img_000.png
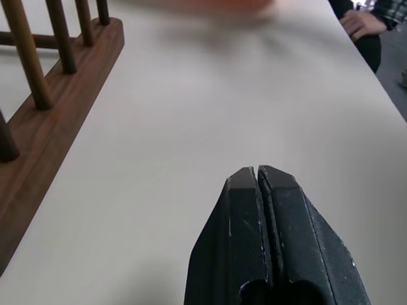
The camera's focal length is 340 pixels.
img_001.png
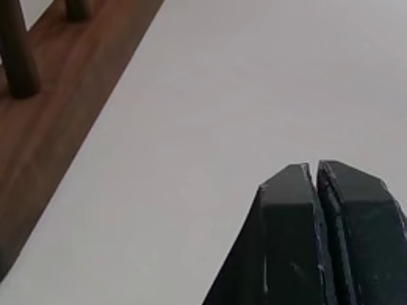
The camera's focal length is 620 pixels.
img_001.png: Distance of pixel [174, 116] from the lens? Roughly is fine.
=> ~18 cm.
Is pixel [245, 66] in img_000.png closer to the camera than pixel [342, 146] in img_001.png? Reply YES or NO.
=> NO.
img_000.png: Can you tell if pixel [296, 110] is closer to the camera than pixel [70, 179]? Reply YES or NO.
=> NO.
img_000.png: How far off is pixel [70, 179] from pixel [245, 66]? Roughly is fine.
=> ~15 cm.
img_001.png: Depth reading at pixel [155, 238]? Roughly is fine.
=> ~15 cm.
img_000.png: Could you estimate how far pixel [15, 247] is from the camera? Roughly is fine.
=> ~13 cm.
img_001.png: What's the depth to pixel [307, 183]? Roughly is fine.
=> ~9 cm.
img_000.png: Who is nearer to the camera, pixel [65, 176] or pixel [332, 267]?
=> Pixel [332, 267].
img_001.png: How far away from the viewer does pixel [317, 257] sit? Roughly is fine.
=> ~7 cm.
